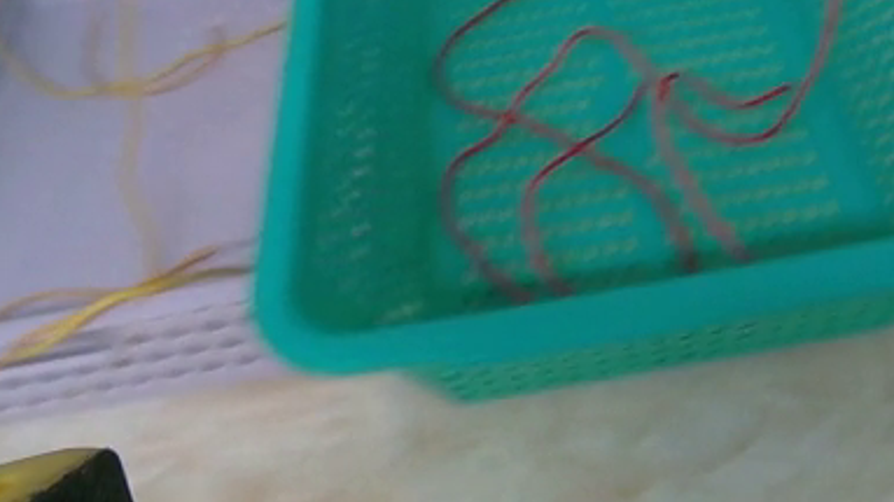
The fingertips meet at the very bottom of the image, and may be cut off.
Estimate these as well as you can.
(1) If I wanted my jaws lined up with the lilac basket at (17, 384), how far would I slide sideways, in inches? Count right as positive.
Solution: -8.7
(2) So how far away from us is the lilac basket at (17, 384) in this picture, in inches?
Solution: 14.1
